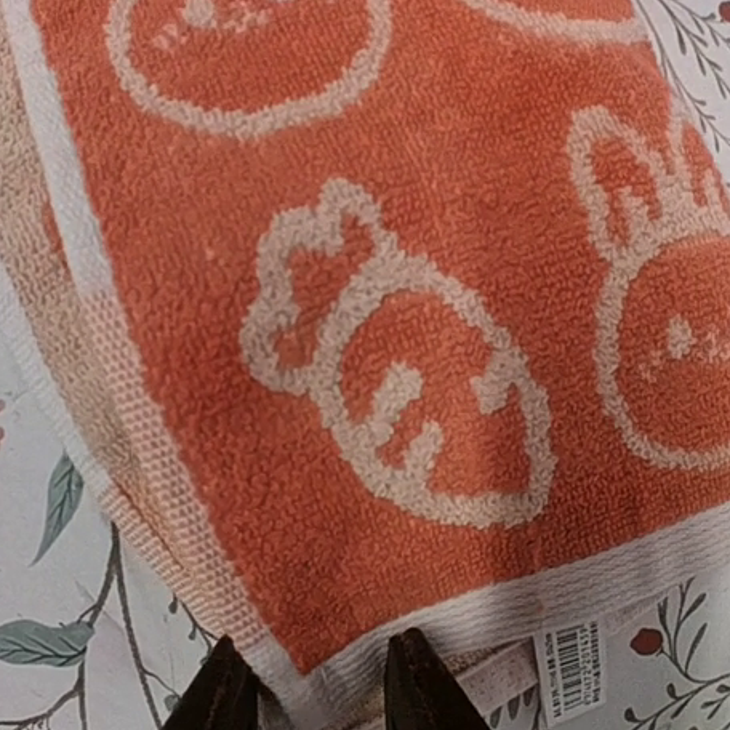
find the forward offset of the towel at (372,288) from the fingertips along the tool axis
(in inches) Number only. 0.8
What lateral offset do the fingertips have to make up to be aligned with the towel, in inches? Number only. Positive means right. 0.3
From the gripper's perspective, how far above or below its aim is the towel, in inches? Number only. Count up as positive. 2.5
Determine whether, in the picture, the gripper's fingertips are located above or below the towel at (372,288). below
